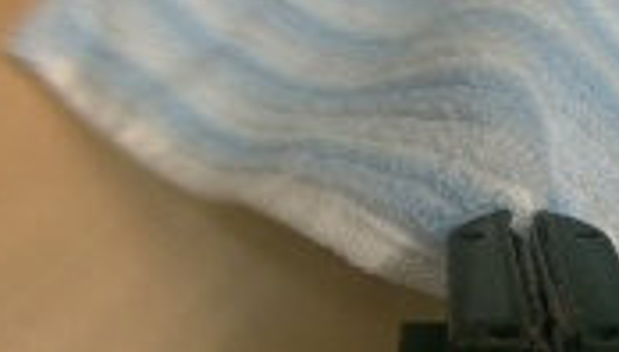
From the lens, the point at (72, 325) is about 18.6 centimetres away.
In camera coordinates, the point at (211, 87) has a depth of 19.8 centimetres.
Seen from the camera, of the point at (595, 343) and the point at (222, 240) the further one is the point at (222, 240).
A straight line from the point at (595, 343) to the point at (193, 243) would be 12.5 centimetres long.
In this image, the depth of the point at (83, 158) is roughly 19.8 centimetres.
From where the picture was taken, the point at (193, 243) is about 18.8 centimetres away.
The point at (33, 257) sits 19.2 centimetres from the camera.
